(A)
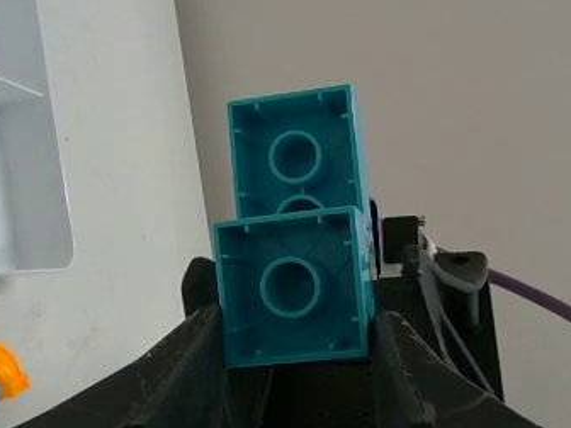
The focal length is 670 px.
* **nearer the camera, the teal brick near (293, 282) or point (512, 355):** the teal brick near (293, 282)
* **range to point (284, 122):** 171mm
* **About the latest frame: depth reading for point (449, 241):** 732mm
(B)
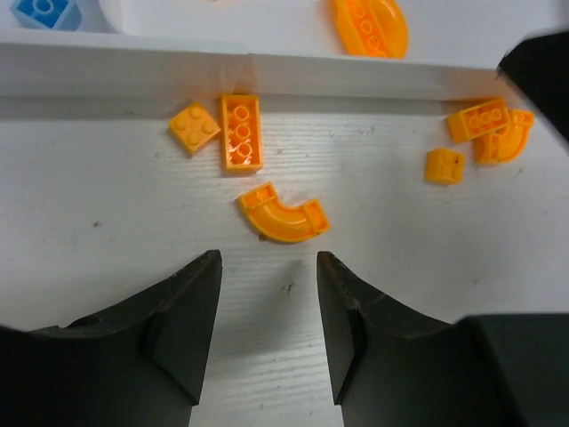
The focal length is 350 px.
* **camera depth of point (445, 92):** 177mm
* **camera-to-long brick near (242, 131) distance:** 153mm
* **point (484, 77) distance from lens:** 163mm
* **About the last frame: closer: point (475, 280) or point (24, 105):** point (24, 105)
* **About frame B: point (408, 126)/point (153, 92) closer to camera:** point (153, 92)
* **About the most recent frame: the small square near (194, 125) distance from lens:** 146mm
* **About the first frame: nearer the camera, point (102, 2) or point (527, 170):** point (102, 2)
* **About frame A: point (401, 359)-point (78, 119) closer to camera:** point (401, 359)
